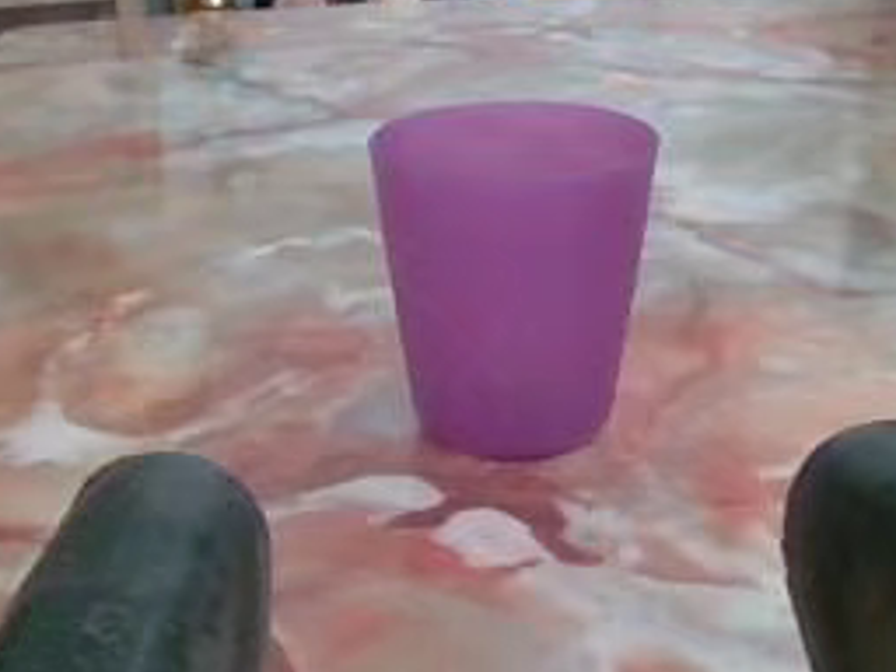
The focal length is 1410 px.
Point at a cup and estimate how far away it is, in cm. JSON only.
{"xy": [558, 253], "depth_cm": 34.8}
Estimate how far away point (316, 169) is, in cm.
64.2
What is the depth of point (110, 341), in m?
0.468
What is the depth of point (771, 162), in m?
0.624
